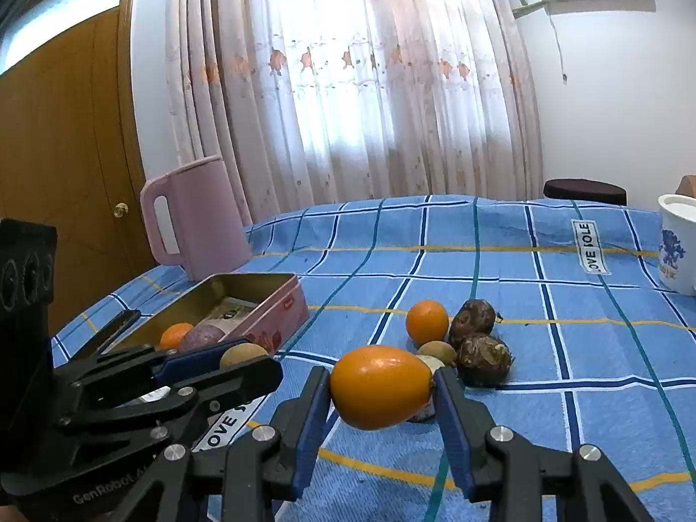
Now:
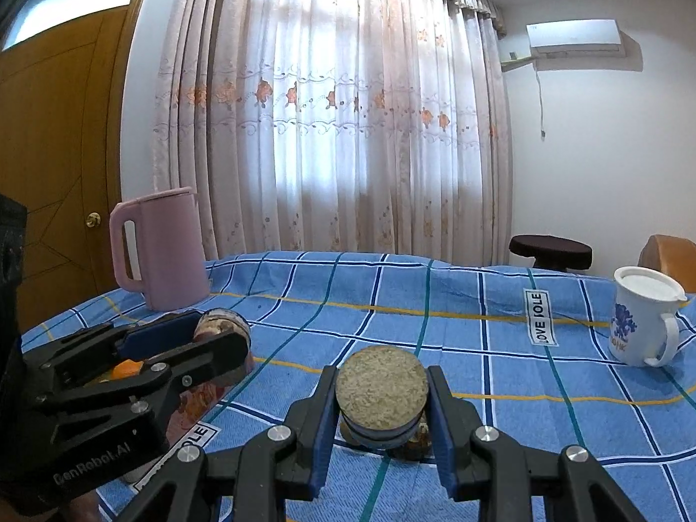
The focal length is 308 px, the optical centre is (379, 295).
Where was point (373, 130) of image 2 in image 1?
[394, 85]
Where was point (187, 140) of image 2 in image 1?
[207, 117]
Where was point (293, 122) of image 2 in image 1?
[312, 86]
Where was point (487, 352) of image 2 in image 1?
[544, 281]
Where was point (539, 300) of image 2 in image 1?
[587, 230]
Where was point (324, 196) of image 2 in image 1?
[353, 155]
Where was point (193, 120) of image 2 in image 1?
[210, 97]
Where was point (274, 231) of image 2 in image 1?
[307, 193]
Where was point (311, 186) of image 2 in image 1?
[338, 146]
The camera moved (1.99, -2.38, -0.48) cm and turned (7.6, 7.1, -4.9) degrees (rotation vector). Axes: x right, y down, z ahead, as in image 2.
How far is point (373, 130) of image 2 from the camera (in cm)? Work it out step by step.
Match in image 1: (394, 85)
Lens distortion: too large to triangulate
Estimated depth ≈ 138.4 cm
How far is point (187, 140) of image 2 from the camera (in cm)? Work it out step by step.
Match in image 1: (207, 117)
Lens distortion: too large to triangulate
Estimated depth ≈ 84.1 cm
